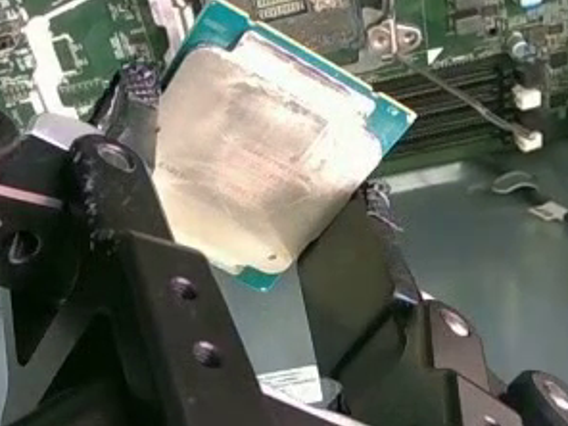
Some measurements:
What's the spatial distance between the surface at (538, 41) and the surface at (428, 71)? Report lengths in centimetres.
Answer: 4.3 cm.
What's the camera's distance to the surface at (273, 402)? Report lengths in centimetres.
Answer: 8.8 cm.
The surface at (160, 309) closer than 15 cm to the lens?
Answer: Yes.
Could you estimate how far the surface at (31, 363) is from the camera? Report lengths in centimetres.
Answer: 9.9 cm.
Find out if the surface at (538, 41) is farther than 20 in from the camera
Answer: No.
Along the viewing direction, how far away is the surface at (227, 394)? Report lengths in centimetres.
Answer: 7.5 cm.
